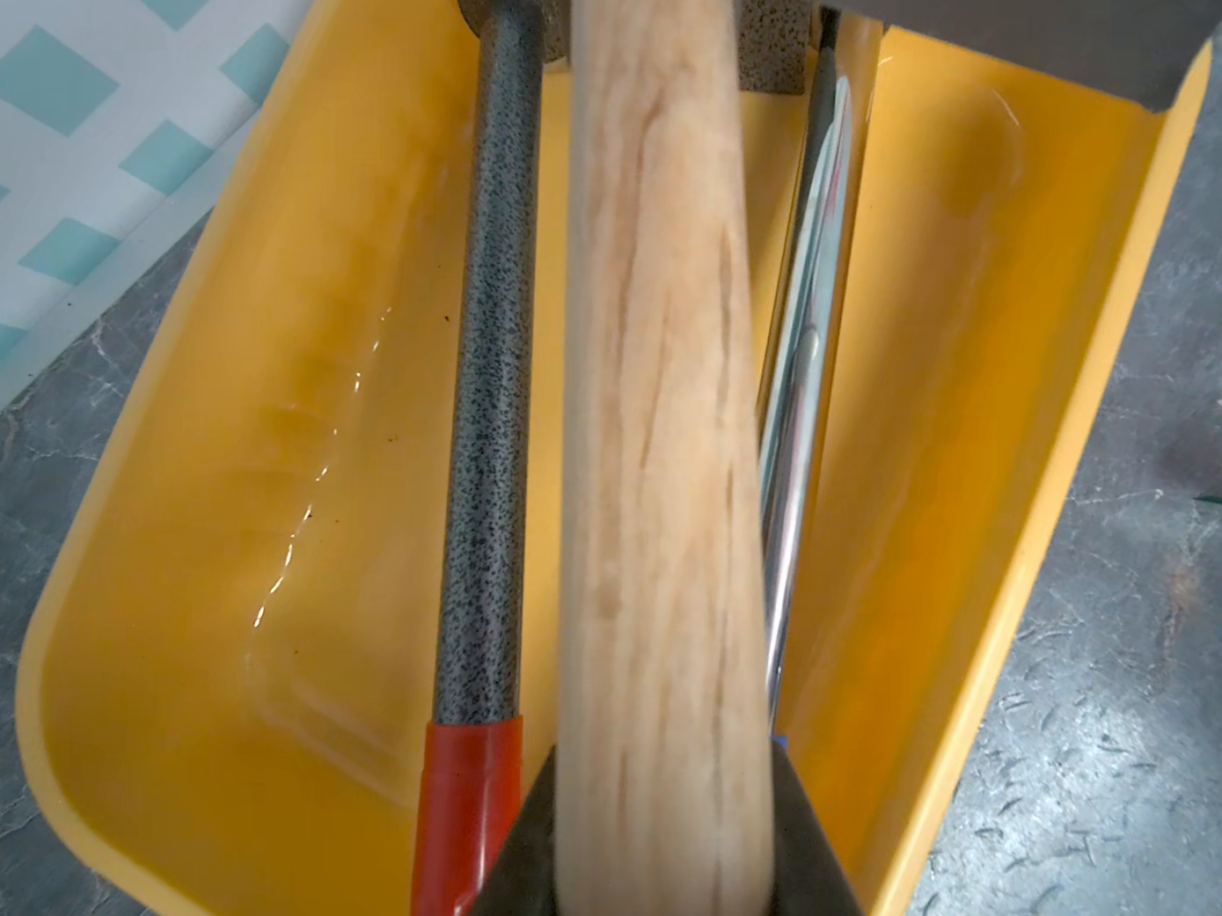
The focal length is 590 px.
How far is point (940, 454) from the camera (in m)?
0.209
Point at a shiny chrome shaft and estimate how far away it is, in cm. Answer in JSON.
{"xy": [827, 192], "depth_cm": 19.4}
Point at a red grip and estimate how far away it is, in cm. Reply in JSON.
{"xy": [469, 782], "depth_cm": 14.3}
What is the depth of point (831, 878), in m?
0.071
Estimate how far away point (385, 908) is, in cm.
17.9
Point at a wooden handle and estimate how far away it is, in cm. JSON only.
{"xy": [662, 782], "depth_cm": 6.0}
